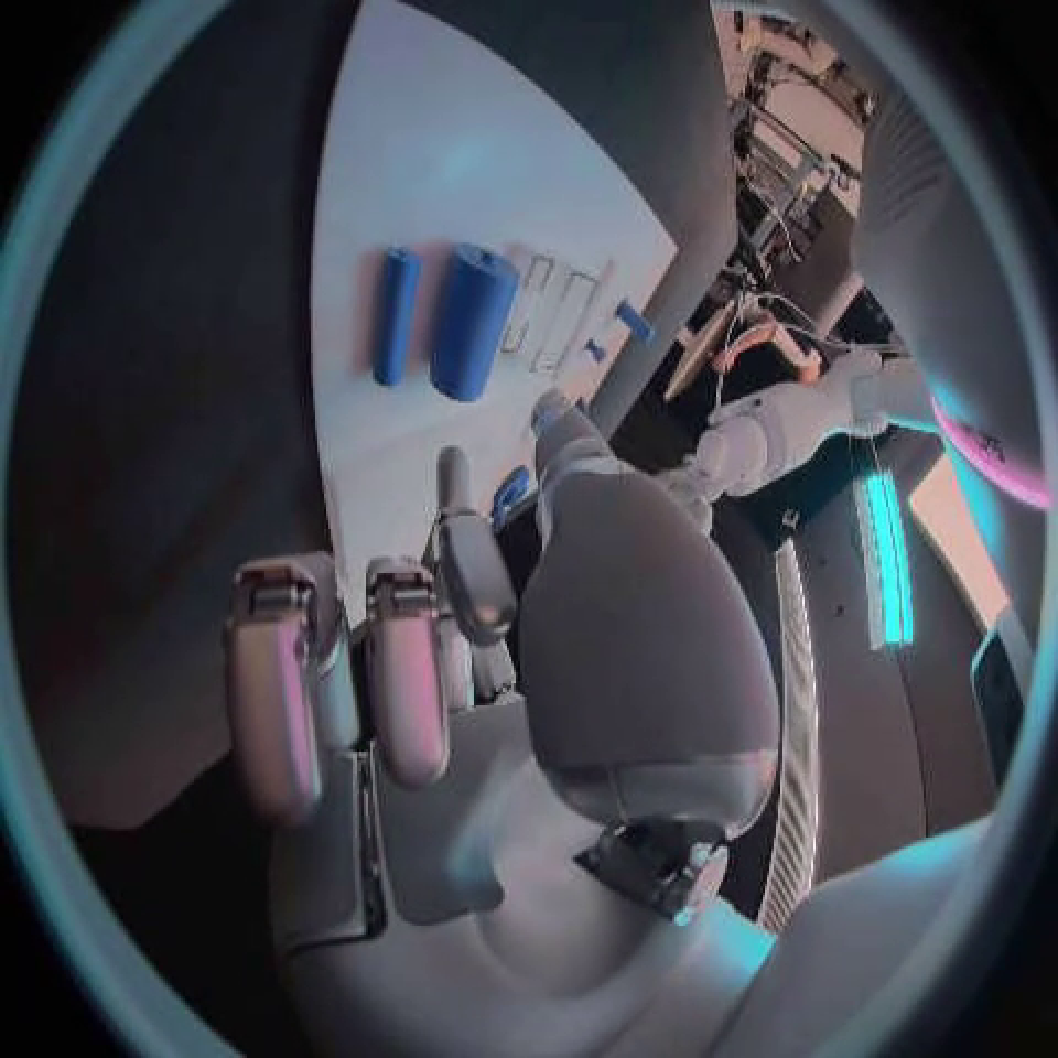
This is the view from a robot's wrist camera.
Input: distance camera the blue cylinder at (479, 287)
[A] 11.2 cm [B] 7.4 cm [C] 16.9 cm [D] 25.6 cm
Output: [A] 11.2 cm
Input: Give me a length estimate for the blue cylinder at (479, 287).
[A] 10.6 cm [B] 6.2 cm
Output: [B] 6.2 cm
